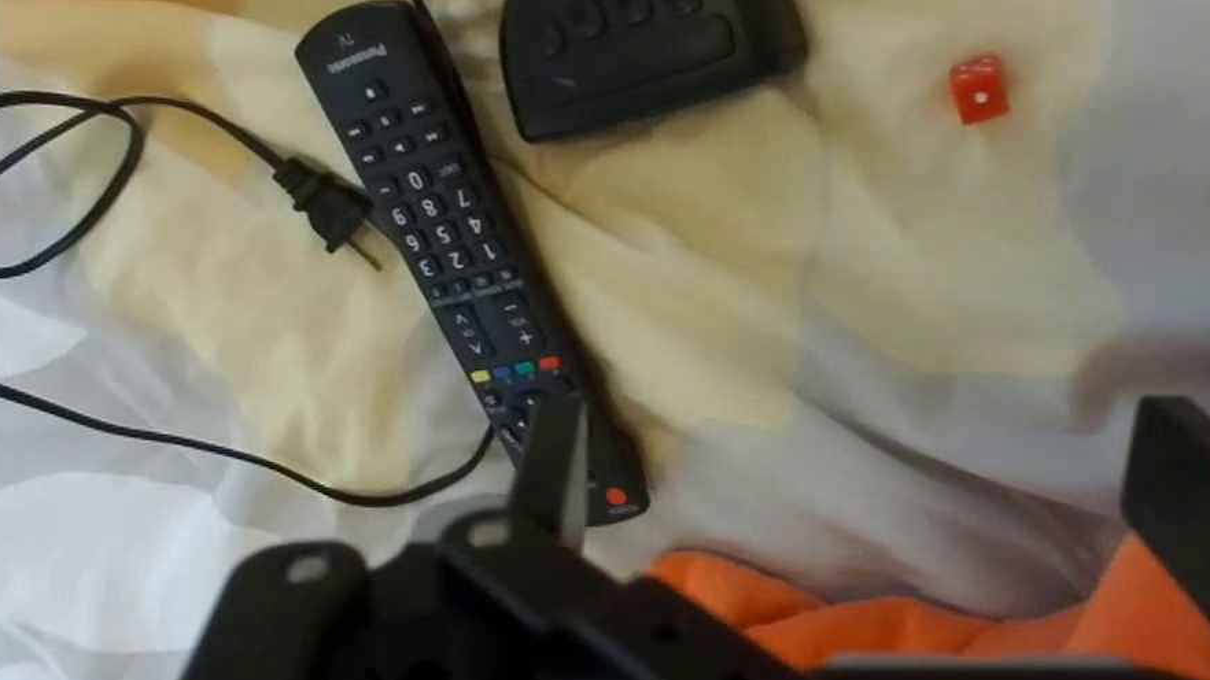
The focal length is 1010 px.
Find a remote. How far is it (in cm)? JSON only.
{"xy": [372, 58], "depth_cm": 33.2}
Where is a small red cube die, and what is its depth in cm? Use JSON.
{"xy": [976, 74], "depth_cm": 31.8}
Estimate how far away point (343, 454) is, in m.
0.420
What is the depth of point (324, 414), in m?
0.414
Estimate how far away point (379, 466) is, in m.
0.420
